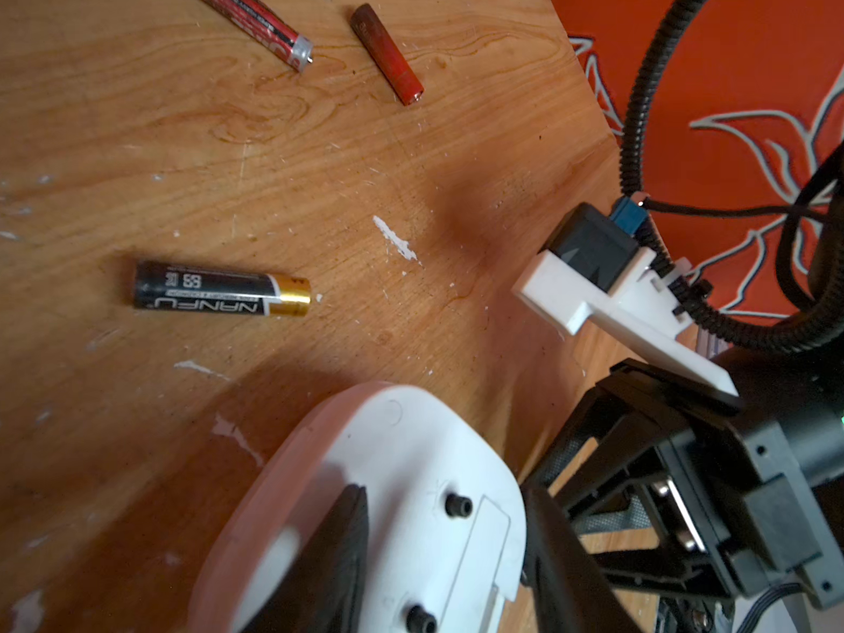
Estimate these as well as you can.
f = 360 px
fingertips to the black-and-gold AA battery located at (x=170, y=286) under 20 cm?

yes

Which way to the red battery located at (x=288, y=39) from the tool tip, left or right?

left

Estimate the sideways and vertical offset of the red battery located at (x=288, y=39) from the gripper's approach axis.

left by 2.7 in, then up by 4.4 in

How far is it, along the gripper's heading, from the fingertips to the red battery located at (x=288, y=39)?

4.8 in

